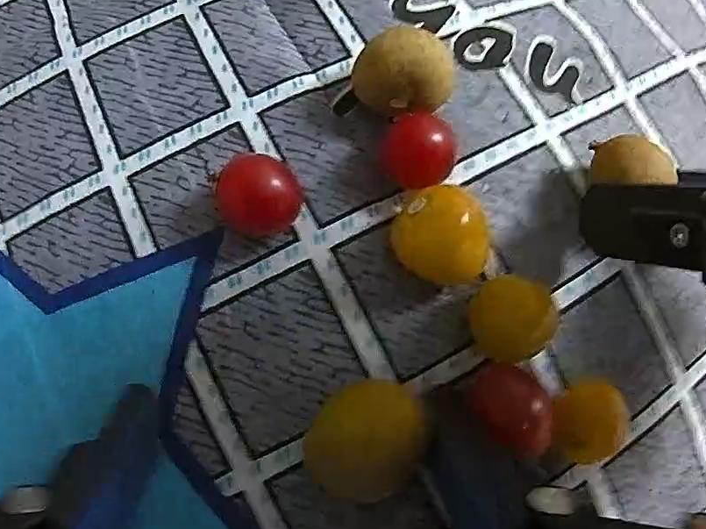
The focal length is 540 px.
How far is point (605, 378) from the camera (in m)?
0.12
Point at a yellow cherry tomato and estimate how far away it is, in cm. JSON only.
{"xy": [363, 451], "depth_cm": 10.4}
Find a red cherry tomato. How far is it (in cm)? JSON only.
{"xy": [509, 406], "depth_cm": 10.6}
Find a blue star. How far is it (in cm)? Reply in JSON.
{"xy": [38, 355], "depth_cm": 12.6}
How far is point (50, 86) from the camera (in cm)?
14.7
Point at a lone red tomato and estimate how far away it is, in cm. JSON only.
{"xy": [259, 192], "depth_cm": 12.2}
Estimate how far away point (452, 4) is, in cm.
15.3
